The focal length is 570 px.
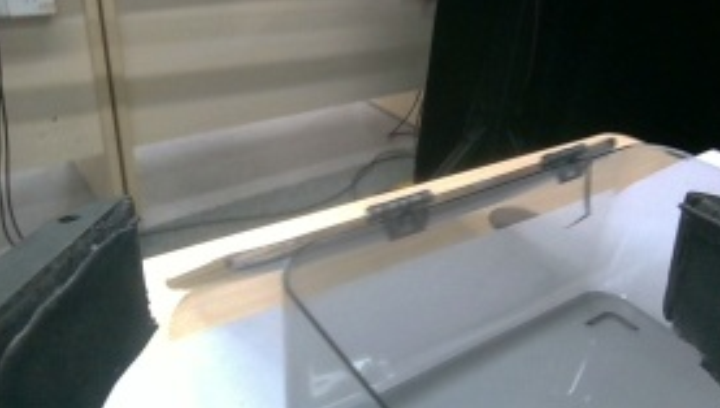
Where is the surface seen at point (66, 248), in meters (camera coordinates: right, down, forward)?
(-0.039, 0.006, 0.074)

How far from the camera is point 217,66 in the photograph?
55.10 inches

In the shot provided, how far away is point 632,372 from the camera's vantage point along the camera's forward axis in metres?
0.29

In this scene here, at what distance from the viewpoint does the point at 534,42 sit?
135.8cm

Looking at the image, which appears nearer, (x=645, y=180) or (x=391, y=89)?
(x=645, y=180)

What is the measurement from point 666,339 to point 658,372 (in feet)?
0.10

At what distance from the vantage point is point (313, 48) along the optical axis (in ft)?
4.99

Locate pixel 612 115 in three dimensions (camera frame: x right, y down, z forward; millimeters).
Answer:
(621, -219, 1392)

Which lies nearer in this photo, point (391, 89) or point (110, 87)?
point (110, 87)

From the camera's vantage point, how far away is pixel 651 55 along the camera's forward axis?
1.27 metres

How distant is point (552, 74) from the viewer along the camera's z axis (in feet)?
4.67

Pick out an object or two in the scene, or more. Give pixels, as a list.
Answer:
- wall (370, 391)

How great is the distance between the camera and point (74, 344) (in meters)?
0.07

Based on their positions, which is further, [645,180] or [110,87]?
[110,87]

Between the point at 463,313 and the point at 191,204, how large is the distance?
1446 mm

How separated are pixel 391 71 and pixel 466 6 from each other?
435 millimetres

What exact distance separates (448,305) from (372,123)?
1954 mm

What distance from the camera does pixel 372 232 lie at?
21.8cm
